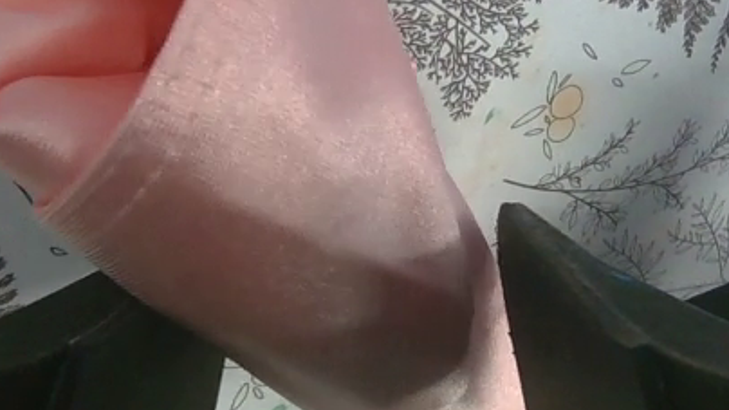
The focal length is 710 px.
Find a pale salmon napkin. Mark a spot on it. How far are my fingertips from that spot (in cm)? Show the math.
Where the fingertips would meet: pixel (367, 218), depth ≈ 14.9 cm
Pale salmon napkin: pixel (349, 271), depth ≈ 10.8 cm
Forward = object depth − fingertip depth = 10.8 − 14.9 = -4.1 cm
Right of the fingertips ≈ -0.2 cm
Down from the fingertips ≈ 0.3 cm
Total distance = √(forward² + right² + down²) = √((-4.1)² + (-0.2)² + 0.3²) = 4.1 cm
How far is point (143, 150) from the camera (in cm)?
8.0
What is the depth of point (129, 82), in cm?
8.7
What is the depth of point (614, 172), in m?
0.200
